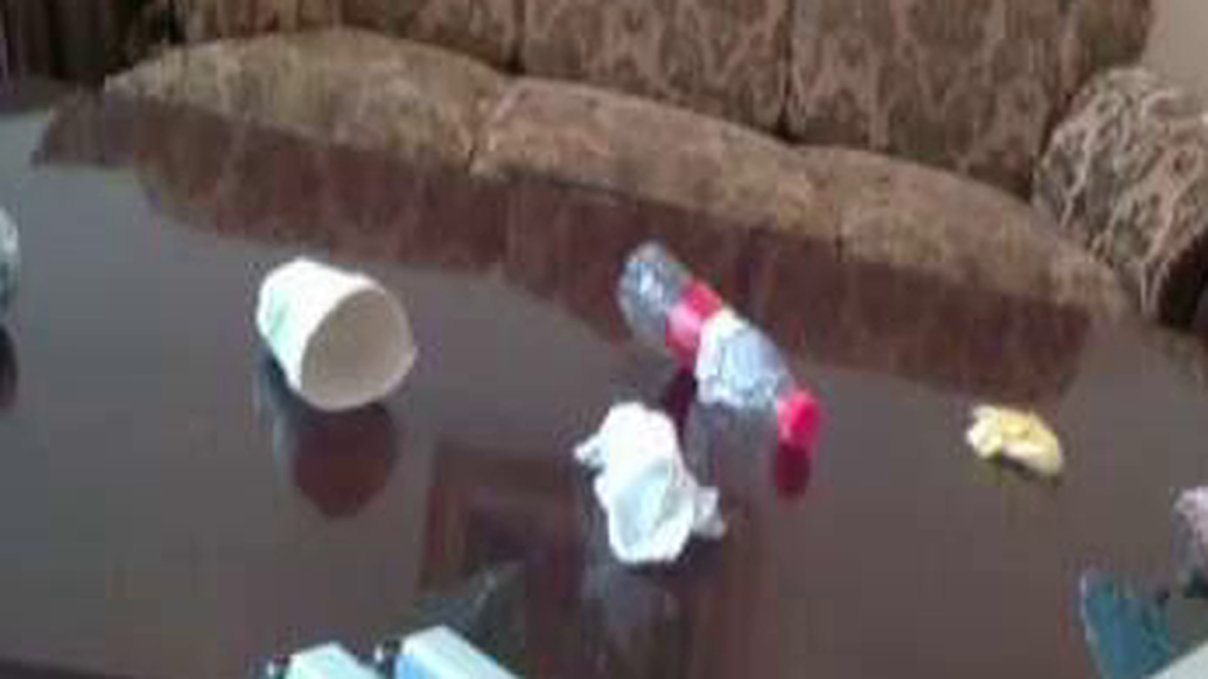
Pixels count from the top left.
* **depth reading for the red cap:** 895 mm.
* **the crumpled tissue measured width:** 60 mm.
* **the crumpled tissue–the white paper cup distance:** 229 mm.
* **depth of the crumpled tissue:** 716 mm.
